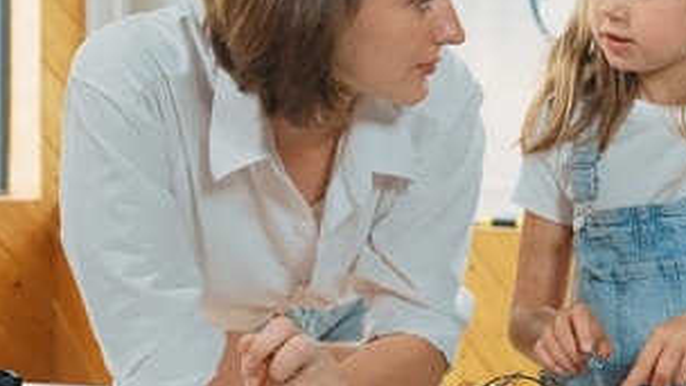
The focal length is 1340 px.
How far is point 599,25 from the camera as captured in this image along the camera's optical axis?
1.48 m

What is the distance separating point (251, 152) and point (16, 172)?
2.09 metres

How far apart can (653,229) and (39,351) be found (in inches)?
85.2

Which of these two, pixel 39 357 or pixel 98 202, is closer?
pixel 98 202

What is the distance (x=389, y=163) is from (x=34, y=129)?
2.06 m

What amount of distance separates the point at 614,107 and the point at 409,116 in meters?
0.25

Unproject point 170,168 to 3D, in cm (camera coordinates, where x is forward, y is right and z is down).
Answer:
(141, -18, -3)

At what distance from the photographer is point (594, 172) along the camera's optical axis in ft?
4.95

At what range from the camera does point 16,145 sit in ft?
11.0

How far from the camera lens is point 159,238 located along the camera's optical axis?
135cm

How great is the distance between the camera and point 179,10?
58.4 inches

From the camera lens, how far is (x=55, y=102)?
3.36m

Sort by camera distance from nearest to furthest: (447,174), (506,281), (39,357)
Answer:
(447,174) → (506,281) → (39,357)

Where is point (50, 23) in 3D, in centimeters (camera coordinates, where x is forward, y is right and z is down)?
(334, -71, -41)

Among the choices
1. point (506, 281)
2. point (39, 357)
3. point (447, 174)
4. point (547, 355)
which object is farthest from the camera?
point (39, 357)

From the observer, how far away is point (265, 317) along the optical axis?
63.2 inches

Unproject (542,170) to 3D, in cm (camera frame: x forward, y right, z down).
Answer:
(157, 24, -3)

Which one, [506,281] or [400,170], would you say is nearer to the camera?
[400,170]

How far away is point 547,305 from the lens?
1562 mm

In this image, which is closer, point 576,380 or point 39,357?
point 576,380

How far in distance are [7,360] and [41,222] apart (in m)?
0.34

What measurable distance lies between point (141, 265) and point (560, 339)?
0.41 m

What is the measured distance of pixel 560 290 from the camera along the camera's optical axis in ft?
5.21
